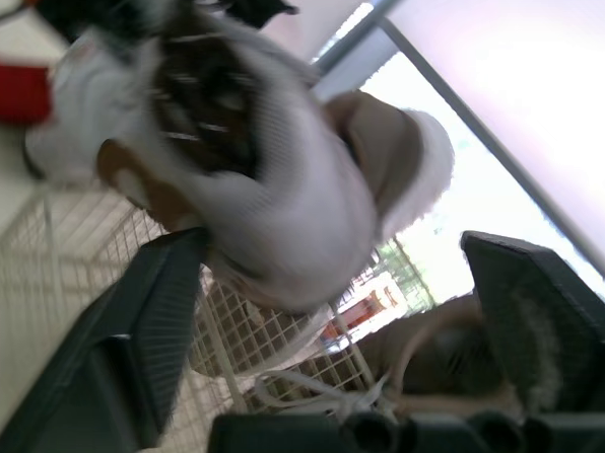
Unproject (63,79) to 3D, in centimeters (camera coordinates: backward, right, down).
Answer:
(-17.1, -10.4, -6.4)

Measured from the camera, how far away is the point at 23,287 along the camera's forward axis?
0.953 ft

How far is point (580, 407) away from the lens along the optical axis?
0.062 metres

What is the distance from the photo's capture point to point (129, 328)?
61 mm

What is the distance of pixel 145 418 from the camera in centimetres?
6.8

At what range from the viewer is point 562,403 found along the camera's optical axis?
0.065 metres

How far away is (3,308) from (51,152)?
0.141 m

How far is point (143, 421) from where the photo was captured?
0.223 feet

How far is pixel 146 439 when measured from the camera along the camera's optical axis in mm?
69

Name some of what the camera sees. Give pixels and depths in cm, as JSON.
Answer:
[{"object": "white shoe", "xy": [262, 207], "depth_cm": 8.8}]

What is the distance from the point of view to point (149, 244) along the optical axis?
8.1 centimetres

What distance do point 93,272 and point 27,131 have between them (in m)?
0.156

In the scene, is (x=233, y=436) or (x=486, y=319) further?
(x=486, y=319)

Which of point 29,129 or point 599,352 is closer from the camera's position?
point 599,352

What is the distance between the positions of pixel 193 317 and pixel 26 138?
37.5cm

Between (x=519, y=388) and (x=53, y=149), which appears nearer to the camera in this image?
(x=519, y=388)

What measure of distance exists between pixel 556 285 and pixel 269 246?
5.7 cm

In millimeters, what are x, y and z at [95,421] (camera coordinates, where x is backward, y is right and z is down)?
(-60, -32, 30)
